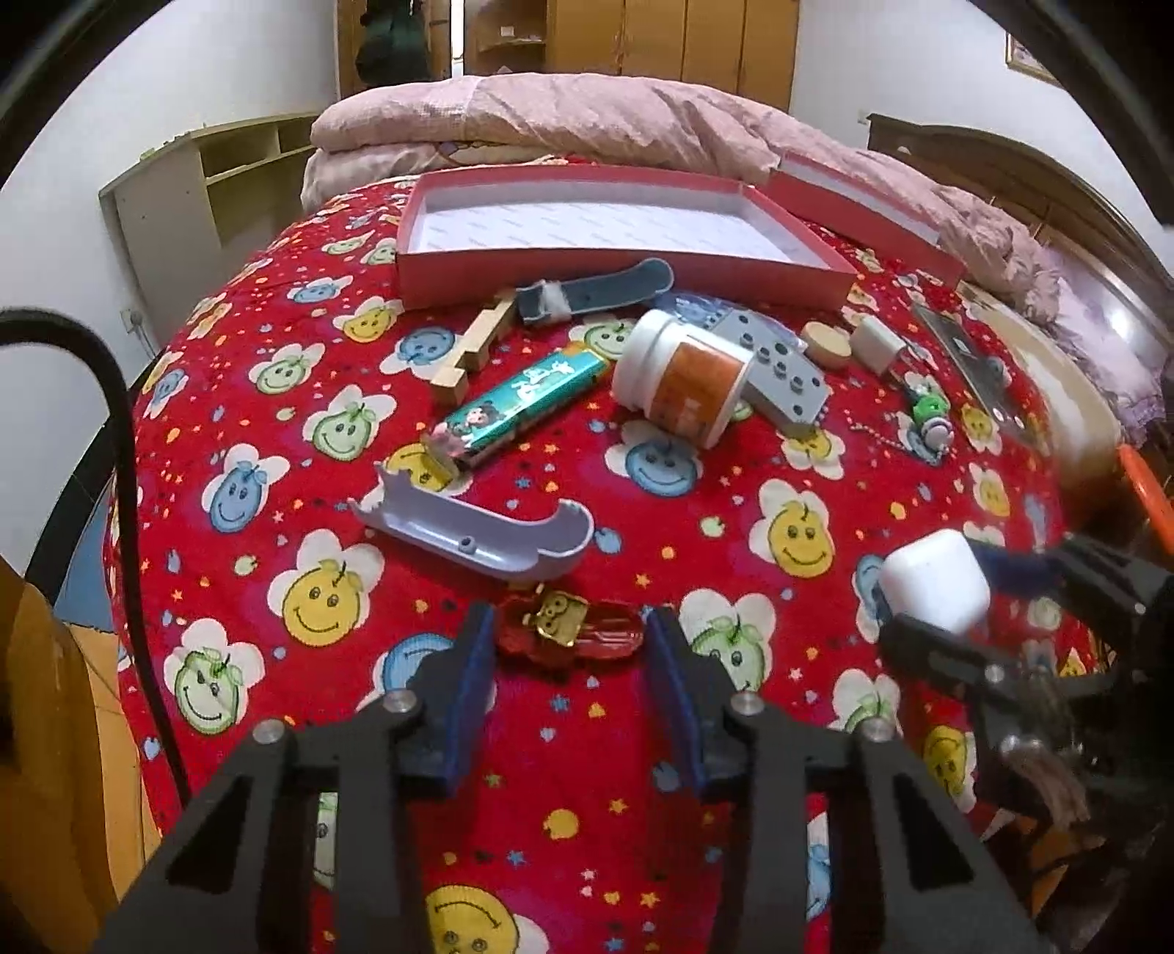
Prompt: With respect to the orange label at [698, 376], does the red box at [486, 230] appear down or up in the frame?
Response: up

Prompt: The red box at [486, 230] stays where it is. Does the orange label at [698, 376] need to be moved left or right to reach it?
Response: left

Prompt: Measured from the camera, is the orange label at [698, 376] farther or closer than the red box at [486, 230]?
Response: closer

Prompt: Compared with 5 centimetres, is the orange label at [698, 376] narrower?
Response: yes

